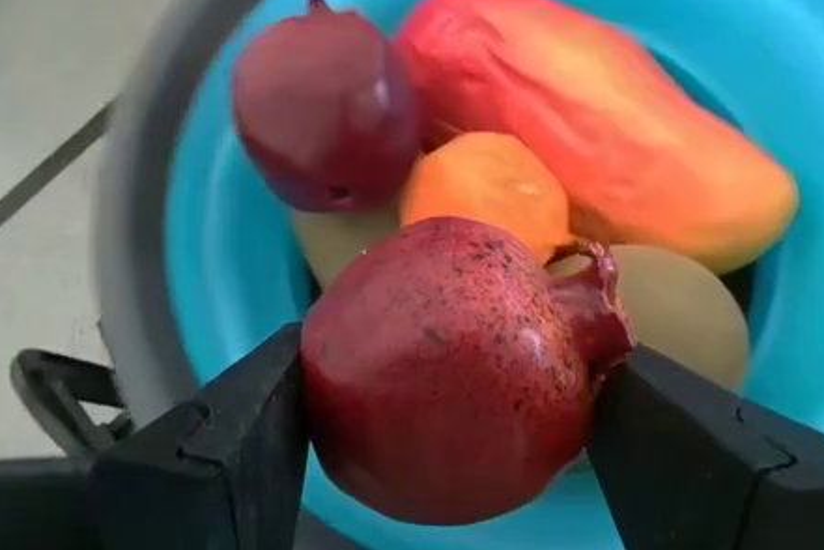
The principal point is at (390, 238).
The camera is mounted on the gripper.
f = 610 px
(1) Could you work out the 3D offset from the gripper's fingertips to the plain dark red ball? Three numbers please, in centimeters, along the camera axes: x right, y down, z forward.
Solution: (-2.4, -4.7, 2.1)
